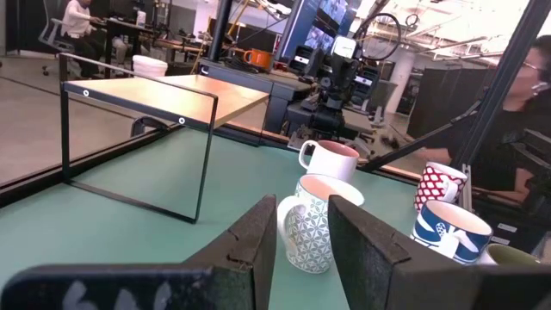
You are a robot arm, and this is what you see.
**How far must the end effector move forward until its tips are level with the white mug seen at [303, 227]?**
The white mug seen at [303, 227]: 18.6 cm.

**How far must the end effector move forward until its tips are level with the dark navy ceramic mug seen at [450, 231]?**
The dark navy ceramic mug seen at [450, 231]: 18.9 cm.

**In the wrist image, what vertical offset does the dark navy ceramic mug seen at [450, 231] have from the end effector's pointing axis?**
Moving 14.3 cm down aligns it.

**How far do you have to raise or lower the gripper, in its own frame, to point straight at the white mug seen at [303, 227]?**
In the end effector's frame, the vertical correction needed to align with the white mug seen at [303, 227] is 13.5 cm down.

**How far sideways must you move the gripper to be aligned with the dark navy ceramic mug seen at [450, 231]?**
Roughly 19.9 cm right.

